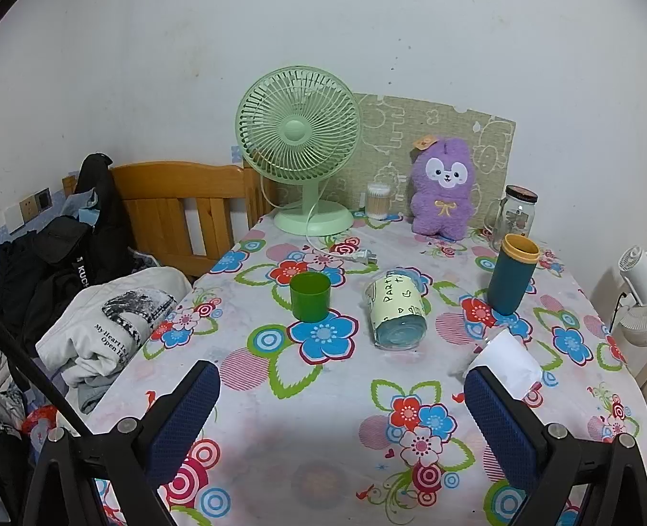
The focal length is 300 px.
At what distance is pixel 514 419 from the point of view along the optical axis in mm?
66

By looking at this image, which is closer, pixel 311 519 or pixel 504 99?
pixel 311 519

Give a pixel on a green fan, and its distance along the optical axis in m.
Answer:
(300, 147), 0.466 m

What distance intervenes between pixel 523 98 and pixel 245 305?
28.62 inches

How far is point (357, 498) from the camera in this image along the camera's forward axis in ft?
0.593

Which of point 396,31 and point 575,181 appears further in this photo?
point 575,181

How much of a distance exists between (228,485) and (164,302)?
0.477m

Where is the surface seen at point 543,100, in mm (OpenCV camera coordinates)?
(509, -398, 469)

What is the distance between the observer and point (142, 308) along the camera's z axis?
514mm

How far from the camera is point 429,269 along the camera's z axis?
0.487 m

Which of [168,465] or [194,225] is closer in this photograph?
[168,465]

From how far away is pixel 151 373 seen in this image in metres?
0.284

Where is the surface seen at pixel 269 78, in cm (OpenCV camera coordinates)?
(-9.5, -31.0, 41.9)

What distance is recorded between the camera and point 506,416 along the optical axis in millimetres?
69

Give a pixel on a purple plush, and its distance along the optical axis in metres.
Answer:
(442,187), 0.557 metres

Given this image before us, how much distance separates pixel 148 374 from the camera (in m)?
0.283

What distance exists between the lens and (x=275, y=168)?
0.503m

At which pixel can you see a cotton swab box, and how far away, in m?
[378,201], 0.655 m

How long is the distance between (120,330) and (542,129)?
0.995 meters

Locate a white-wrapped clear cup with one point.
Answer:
(509, 367)

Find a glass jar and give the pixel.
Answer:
(519, 211)

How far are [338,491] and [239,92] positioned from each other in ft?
2.581

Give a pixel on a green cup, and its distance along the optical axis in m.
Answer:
(309, 296), 0.352 m
